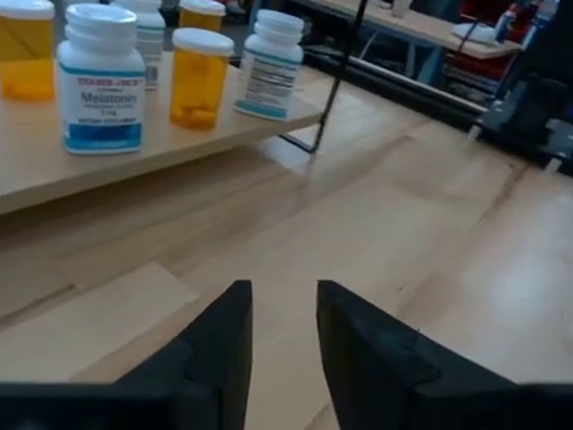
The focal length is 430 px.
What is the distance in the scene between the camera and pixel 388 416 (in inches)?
2.59

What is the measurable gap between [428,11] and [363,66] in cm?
264.0

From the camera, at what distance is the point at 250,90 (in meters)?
0.378

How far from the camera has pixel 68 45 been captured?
9.41 inches

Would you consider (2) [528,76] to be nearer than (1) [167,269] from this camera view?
No

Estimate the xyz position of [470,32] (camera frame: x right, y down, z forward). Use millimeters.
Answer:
(843, -843, 2073)

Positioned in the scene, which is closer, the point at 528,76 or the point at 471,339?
the point at 471,339

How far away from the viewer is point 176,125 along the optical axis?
34.2 centimetres

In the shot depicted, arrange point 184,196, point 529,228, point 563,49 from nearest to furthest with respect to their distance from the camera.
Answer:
point 184,196 < point 529,228 < point 563,49

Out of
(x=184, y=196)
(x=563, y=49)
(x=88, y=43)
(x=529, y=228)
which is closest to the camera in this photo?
(x=88, y=43)

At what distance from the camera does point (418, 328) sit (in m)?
0.296

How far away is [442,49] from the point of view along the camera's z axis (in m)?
2.235

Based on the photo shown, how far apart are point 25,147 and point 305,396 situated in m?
0.228

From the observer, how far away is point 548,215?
0.511 m

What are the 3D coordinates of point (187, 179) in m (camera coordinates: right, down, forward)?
(-0.086, -0.031, 0.364)

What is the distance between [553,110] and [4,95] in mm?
635

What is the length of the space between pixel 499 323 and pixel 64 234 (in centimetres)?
31.5

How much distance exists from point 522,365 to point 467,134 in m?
0.453

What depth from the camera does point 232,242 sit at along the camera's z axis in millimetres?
313

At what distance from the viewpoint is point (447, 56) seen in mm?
2276

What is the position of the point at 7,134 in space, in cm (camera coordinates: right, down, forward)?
(-18.3, -5.3, 26.6)

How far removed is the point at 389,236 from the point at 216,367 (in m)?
0.334
